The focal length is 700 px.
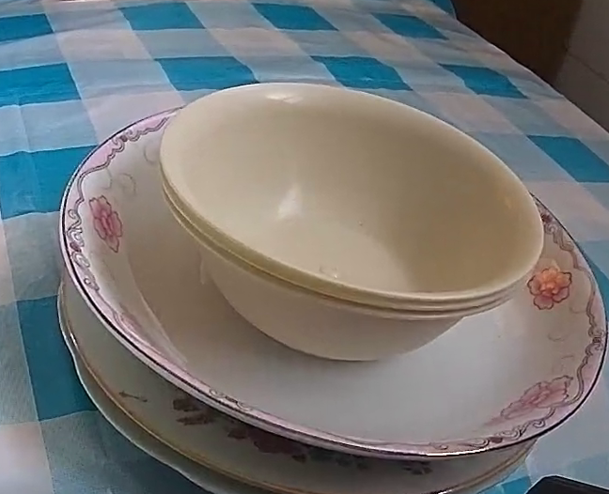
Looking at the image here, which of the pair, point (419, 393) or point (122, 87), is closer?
point (419, 393)

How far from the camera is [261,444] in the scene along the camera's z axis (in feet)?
0.574

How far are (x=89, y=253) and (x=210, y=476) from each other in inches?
2.85

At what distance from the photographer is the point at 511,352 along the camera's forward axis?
0.220 m

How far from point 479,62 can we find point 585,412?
378 mm

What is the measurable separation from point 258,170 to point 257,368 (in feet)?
0.239

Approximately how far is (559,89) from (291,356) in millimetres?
833

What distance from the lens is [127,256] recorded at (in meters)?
0.207

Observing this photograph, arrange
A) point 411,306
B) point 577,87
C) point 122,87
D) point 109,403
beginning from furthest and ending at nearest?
point 577,87 > point 122,87 > point 109,403 > point 411,306

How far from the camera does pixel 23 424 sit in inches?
7.85

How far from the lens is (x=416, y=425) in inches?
7.67

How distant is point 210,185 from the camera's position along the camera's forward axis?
21.5 centimetres

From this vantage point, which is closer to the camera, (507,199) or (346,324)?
(346,324)

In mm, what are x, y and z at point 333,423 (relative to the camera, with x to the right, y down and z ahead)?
(9, 49, 191)

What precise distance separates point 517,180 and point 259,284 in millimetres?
101

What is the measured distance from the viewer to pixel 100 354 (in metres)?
0.190

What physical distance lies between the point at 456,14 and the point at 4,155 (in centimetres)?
61.2

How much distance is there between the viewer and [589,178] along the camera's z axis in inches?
17.09

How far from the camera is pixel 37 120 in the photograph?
0.357 metres

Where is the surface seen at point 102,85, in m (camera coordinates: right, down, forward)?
(-0.116, -0.100, 0.401)

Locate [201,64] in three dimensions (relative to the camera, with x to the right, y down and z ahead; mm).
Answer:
(-63, -122, 450)

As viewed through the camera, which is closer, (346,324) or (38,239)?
(346,324)

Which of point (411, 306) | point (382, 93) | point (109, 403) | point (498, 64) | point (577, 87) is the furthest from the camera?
point (577, 87)
